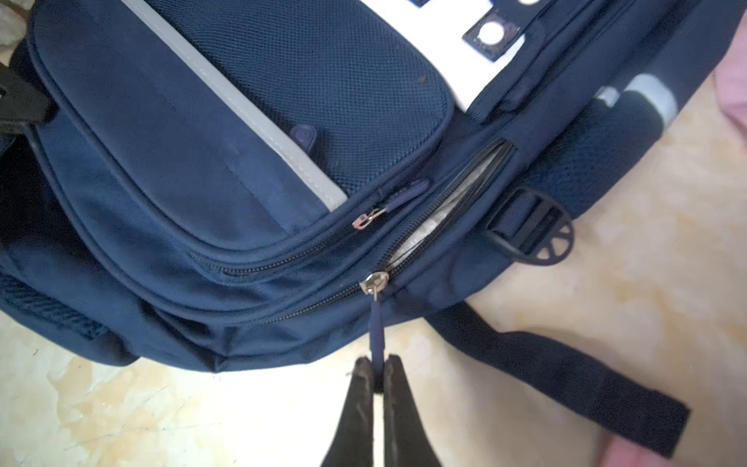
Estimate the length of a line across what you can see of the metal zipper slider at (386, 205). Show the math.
Physical span ≈ 4.0 cm
Edge pixels: (352, 226), (428, 180)
Span in the image = sqrt((428 - 352)^2 + (226 - 180)^2) = 89 px
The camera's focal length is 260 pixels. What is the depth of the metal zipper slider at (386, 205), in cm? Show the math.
Distance = focal length * physical span / span in the image = 260 * 4.0 / 89 = 11.7 cm
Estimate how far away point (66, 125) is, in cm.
13.6
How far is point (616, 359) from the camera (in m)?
0.137
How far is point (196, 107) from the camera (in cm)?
12.8
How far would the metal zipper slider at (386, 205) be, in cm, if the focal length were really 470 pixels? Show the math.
Distance = focal length * physical span / span in the image = 470 * 4.0 / 89 = 21.1 cm
